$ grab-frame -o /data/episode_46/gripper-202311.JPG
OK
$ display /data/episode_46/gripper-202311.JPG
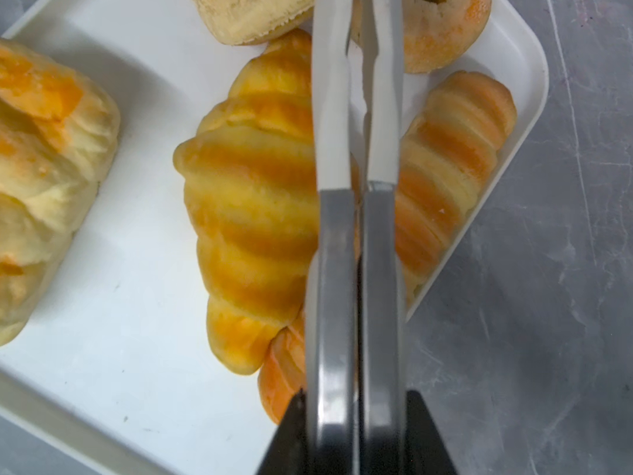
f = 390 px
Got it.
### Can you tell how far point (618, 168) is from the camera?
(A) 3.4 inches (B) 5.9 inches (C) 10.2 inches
(C) 10.2 inches

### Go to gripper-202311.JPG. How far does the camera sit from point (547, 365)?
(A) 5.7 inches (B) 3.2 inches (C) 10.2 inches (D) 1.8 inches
(C) 10.2 inches

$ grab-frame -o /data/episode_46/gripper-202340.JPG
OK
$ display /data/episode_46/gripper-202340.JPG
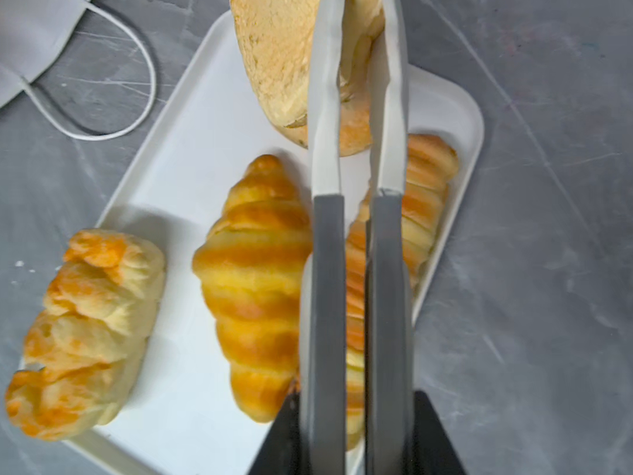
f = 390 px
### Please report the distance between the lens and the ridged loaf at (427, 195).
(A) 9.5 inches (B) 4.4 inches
(A) 9.5 inches

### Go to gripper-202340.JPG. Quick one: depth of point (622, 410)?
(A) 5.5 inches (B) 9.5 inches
(B) 9.5 inches

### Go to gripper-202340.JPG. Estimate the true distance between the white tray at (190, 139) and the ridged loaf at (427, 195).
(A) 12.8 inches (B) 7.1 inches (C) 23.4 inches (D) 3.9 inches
(B) 7.1 inches

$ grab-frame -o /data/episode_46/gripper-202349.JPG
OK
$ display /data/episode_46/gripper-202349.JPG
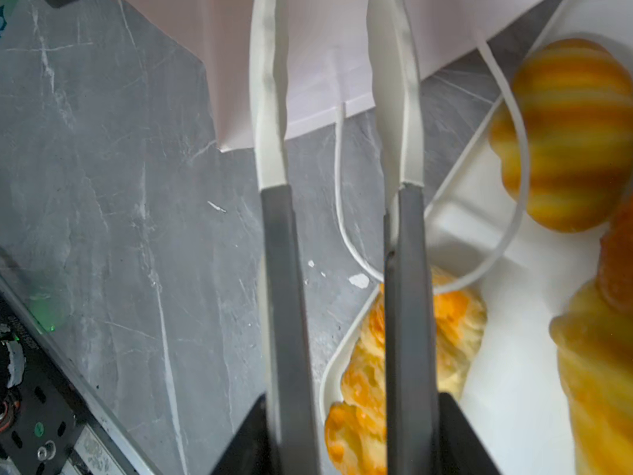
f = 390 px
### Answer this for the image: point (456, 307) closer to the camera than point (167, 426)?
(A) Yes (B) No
(A) Yes

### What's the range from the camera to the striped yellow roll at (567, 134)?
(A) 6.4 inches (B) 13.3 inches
(A) 6.4 inches

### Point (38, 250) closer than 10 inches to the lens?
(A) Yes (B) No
(B) No

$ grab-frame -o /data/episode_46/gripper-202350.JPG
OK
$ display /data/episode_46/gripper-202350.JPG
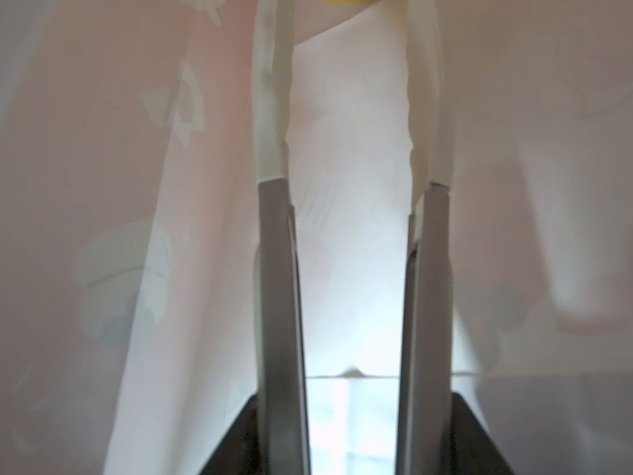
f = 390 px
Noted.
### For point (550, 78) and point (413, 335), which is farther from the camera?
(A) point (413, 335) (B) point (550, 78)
(B) point (550, 78)

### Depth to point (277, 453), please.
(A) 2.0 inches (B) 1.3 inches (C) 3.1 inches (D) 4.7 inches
(C) 3.1 inches

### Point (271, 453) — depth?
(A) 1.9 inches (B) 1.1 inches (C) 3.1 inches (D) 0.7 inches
(C) 3.1 inches

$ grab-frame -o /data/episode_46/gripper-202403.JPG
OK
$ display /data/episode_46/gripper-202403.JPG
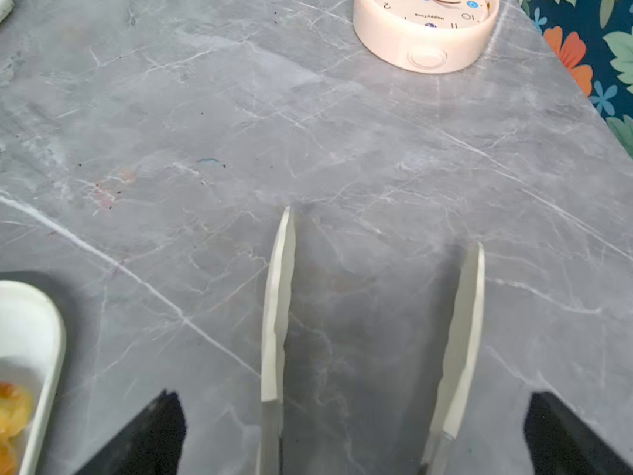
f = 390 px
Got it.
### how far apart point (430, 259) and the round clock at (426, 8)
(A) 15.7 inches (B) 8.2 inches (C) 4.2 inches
(B) 8.2 inches

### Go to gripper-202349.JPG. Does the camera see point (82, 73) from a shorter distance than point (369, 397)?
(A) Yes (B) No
(B) No

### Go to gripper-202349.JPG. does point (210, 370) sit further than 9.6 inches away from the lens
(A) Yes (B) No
(A) Yes

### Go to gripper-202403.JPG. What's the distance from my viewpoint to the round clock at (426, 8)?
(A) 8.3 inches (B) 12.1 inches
(B) 12.1 inches

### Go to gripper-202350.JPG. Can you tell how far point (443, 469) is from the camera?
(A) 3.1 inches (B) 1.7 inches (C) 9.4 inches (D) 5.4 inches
(A) 3.1 inches

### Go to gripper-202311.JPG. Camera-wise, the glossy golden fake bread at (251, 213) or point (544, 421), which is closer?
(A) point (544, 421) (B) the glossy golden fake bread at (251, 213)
(B) the glossy golden fake bread at (251, 213)

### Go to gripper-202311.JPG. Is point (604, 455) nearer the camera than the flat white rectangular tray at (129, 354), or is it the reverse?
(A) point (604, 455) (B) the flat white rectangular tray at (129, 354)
(B) the flat white rectangular tray at (129, 354)

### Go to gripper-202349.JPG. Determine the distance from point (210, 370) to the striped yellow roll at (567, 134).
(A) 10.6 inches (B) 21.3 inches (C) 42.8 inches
(A) 10.6 inches

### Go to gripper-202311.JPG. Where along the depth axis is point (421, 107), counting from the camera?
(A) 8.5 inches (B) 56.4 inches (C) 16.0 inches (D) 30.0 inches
(A) 8.5 inches

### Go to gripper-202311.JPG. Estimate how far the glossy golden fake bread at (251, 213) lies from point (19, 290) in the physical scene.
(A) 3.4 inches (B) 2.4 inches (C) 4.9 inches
(A) 3.4 inches

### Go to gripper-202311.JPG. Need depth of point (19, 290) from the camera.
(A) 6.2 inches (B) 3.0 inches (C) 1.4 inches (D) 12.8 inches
(A) 6.2 inches

